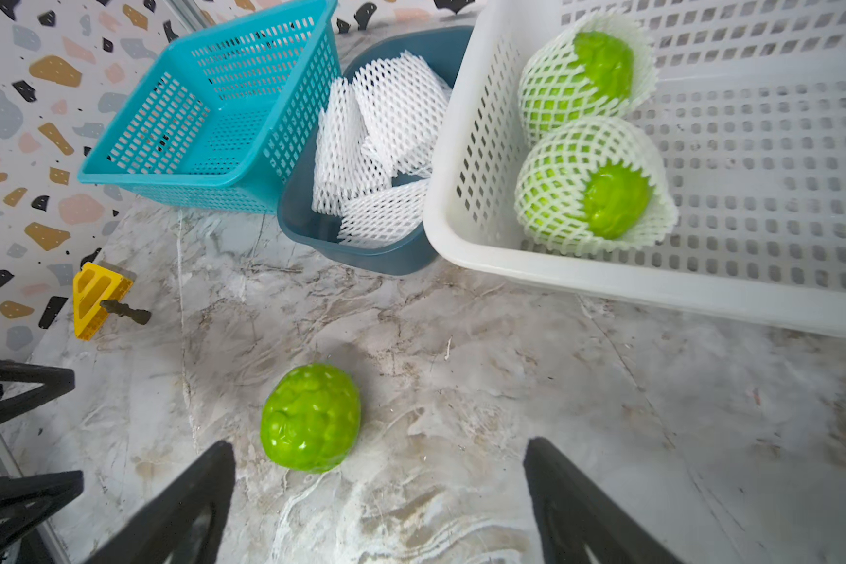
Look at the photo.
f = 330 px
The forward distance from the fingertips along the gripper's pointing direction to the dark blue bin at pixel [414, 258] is 7.3 inches.
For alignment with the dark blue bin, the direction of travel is right.
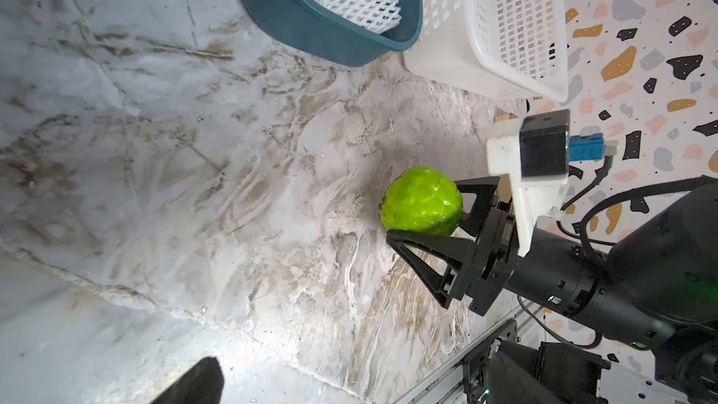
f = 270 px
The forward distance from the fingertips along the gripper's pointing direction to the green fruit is 5.7 inches.
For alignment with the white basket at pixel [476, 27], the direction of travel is right.
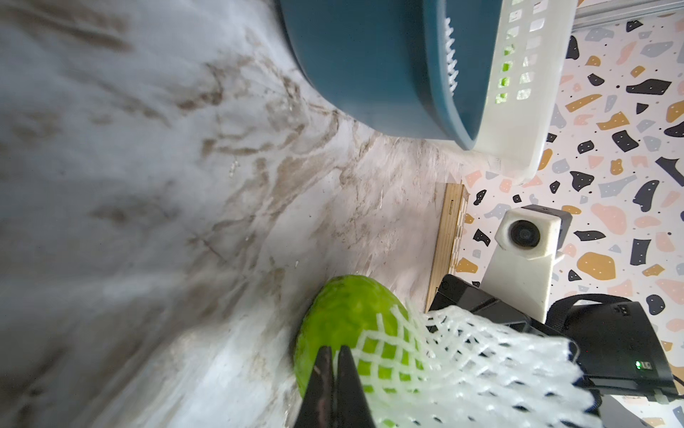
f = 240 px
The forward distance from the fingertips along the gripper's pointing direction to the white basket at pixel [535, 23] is 5.3 inches.
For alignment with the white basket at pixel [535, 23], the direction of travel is right.
